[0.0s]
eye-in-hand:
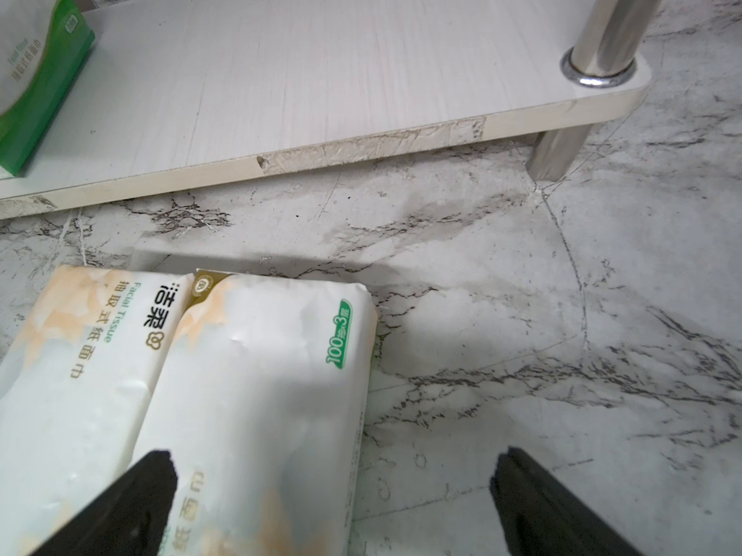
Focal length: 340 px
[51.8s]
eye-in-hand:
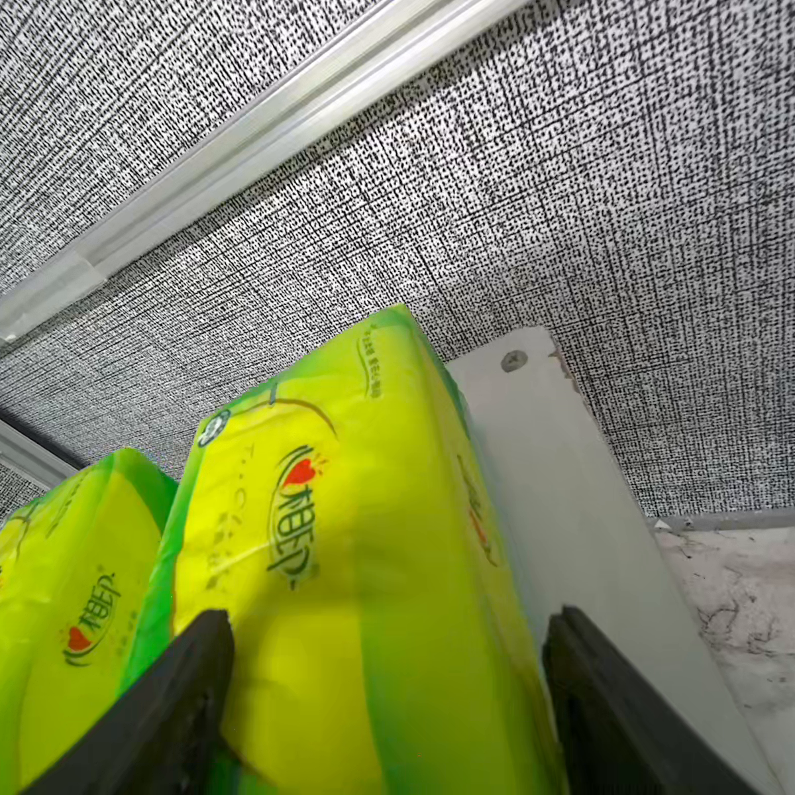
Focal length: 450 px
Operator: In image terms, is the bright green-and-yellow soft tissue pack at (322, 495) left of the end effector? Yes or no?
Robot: Yes
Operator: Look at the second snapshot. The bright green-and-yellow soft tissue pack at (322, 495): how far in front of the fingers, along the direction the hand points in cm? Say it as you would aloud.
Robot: Two centimetres
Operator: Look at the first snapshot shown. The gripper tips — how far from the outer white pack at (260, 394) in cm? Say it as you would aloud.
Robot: Five centimetres
